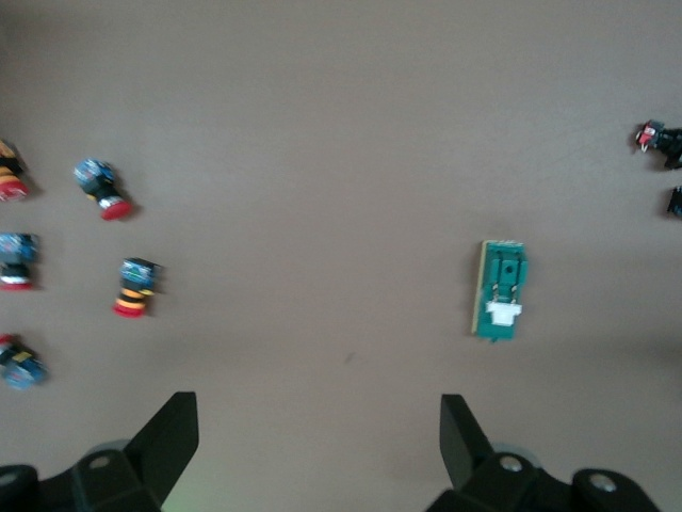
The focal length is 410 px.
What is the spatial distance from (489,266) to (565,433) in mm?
263

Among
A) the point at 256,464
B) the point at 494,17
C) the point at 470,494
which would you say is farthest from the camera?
the point at 256,464

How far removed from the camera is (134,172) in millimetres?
550

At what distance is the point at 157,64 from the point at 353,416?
0.54m

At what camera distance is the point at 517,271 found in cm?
48.4

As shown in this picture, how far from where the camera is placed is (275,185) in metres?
0.54

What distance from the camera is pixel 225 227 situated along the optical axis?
1.803 ft

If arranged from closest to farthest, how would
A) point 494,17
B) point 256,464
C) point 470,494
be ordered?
1. point 470,494
2. point 494,17
3. point 256,464

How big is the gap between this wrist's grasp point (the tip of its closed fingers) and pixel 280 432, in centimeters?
45.6

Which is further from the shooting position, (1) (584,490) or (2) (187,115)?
(2) (187,115)

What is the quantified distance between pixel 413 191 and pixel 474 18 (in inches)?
8.68

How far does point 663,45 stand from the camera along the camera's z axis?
48.9cm

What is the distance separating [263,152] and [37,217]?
0.33 metres

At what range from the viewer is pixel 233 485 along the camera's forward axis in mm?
591

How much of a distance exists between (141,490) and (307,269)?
461 mm

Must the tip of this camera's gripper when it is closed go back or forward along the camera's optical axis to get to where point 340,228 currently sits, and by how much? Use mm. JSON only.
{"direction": "forward", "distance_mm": 375}

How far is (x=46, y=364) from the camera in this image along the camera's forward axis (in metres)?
0.59

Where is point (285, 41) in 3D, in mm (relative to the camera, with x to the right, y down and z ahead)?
(-75, -277, 518)

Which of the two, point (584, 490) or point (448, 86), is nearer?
point (584, 490)

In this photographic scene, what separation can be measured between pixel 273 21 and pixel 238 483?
2.063 ft

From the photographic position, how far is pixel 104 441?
597mm

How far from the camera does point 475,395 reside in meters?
0.55

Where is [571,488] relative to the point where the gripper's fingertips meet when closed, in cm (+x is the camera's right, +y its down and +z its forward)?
(6.5, -0.7, -6.5)

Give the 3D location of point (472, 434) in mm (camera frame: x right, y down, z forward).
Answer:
(37, 50, 119)

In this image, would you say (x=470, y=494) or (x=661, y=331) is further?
(x=661, y=331)

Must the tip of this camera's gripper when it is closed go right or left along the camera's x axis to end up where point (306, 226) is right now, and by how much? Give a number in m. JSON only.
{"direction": "left", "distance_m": 0.039}

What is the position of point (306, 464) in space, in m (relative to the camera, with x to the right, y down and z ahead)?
(-0.054, 0.287, 0.579)
